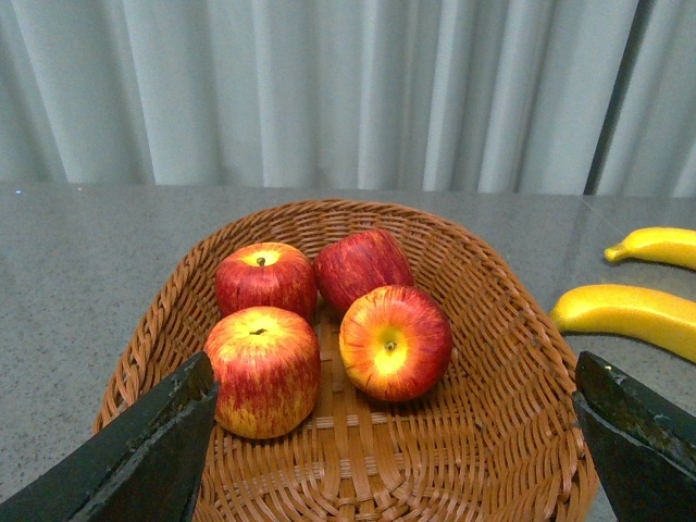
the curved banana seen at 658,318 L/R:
right
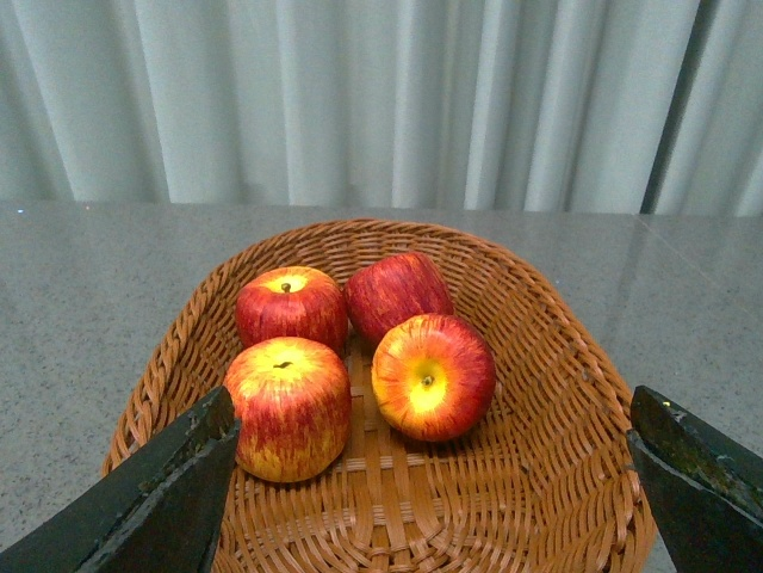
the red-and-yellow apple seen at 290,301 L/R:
left
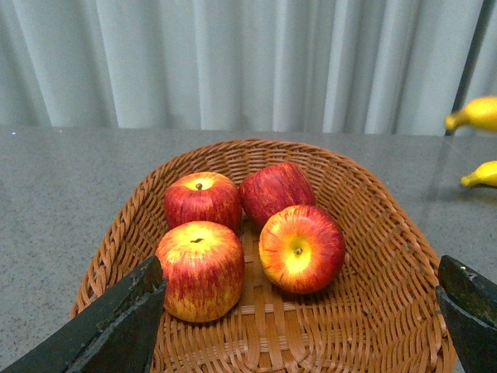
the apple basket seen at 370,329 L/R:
right
